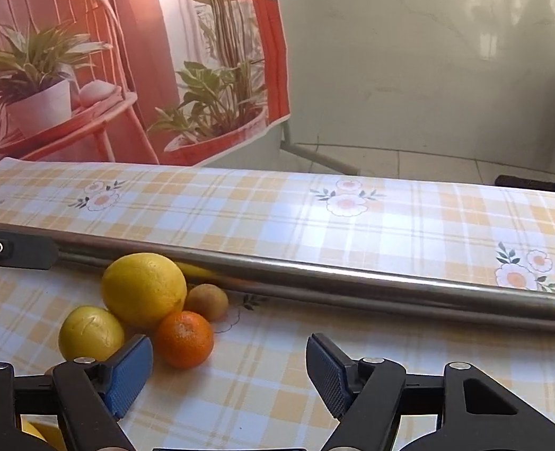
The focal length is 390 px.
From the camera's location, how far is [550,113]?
108.9 centimetres

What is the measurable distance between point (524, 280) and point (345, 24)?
3.553ft

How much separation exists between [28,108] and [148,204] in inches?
18.72

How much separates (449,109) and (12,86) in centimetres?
125.2

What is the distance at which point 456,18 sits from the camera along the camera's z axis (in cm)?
102.1

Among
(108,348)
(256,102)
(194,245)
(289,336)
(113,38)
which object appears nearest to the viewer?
(108,348)

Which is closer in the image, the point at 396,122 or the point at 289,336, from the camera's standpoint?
the point at 289,336

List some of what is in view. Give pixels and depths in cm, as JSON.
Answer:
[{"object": "long steel pole", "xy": [354, 284], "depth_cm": 26.0}, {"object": "brown kiwi", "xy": [206, 301], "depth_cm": 26.6}, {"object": "mandarin", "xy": [184, 338], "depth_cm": 23.4}]

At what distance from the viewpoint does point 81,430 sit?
2.32 inches

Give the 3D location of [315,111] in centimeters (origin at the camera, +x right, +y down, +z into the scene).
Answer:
(13.5, -39.2, 132.5)

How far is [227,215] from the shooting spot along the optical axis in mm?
373

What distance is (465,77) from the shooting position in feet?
3.70

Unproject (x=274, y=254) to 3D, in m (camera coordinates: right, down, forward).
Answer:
(-0.003, 0.023, 0.325)

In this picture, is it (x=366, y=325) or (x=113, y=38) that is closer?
(x=366, y=325)

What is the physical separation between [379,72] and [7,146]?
42.71 inches

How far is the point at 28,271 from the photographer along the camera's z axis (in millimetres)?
330

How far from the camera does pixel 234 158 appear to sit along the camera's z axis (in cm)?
112.3

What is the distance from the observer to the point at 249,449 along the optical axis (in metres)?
0.20
